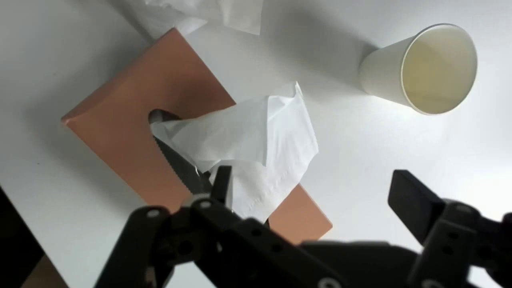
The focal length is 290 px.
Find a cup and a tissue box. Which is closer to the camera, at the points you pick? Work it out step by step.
Cup: at (418, 72), depth ≈ 35.5 cm
Tissue box: at (168, 82), depth ≈ 23.6 cm
Depths: 23.6 < 35.5
Closer: tissue box
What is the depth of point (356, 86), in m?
0.393
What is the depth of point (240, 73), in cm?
36.2
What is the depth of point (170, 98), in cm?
23.9
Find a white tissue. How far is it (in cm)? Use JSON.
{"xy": [255, 137], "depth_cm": 21.2}
